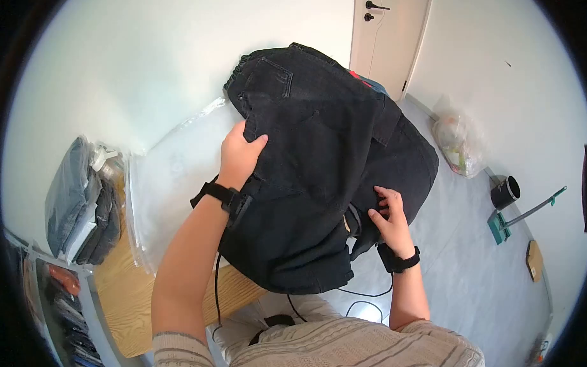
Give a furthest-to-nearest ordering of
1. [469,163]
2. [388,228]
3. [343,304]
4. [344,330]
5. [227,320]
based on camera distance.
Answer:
[469,163] > [343,304] > [227,320] > [388,228] > [344,330]

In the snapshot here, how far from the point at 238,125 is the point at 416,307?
49.5 centimetres

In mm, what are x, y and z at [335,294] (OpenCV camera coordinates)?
(239, 638, 972)

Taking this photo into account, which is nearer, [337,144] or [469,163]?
[337,144]

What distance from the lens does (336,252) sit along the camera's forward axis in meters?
0.38

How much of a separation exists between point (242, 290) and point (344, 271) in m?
0.22

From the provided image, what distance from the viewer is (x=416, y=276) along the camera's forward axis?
0.982 feet

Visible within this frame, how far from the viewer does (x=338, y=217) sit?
368mm

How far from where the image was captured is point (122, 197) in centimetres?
49.5

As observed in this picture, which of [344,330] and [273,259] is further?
[273,259]

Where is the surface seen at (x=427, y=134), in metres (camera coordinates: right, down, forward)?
(1.179, -0.446, 1.394)

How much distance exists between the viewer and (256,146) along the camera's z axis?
325 mm

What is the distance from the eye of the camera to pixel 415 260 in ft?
1.01

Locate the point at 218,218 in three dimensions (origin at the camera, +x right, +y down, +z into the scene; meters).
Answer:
(-0.107, 0.049, 0.262)

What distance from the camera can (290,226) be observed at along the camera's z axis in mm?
372

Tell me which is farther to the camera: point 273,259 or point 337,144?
point 337,144

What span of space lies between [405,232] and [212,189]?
0.35 metres

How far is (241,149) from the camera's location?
0.30m

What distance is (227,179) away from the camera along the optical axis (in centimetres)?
28.2

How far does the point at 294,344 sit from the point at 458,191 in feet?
5.42

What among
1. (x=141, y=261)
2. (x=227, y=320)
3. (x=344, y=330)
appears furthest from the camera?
(x=227, y=320)

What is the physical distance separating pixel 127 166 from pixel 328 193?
0.64m

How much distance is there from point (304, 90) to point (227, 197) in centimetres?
32.8
